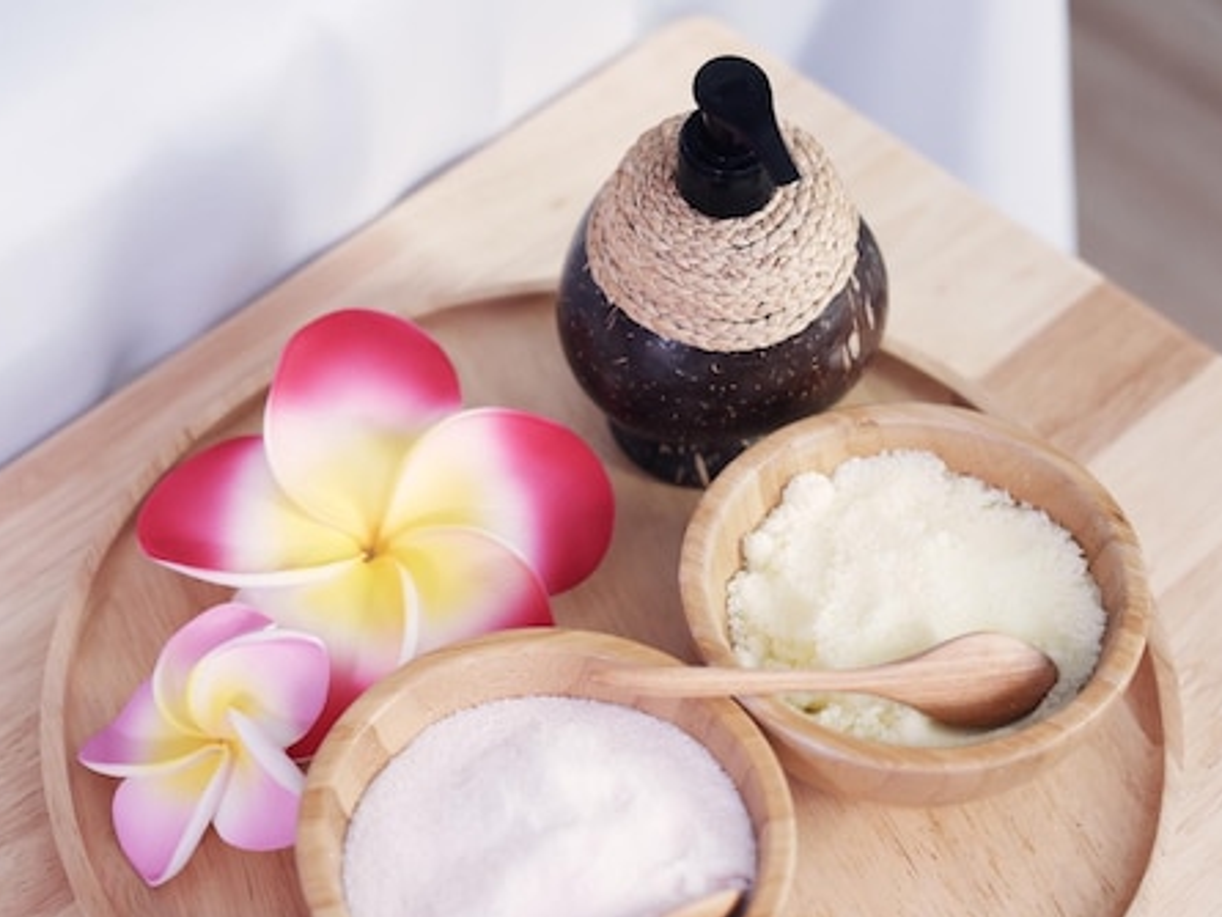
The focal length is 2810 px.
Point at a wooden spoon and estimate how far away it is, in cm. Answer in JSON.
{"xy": [915, 682], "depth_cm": 64.0}
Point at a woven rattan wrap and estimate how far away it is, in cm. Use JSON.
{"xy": [720, 253], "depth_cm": 66.0}
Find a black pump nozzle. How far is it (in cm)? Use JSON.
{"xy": [731, 141], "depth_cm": 65.3}
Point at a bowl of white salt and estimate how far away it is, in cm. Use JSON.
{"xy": [539, 844], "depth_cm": 62.1}
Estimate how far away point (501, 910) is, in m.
0.61
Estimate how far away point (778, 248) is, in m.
0.66
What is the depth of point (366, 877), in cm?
62.1
